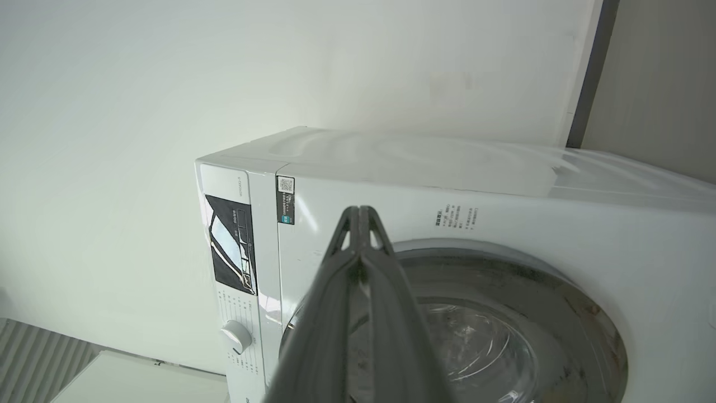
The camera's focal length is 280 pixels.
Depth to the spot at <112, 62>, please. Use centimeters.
98.5 centimeters
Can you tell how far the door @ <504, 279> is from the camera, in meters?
0.315 meters
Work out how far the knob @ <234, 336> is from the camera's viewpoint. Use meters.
0.458 meters
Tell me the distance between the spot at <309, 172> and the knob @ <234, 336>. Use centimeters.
31.8 centimeters
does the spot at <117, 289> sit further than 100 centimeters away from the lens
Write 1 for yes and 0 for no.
1
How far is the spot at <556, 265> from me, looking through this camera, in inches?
13.5 inches
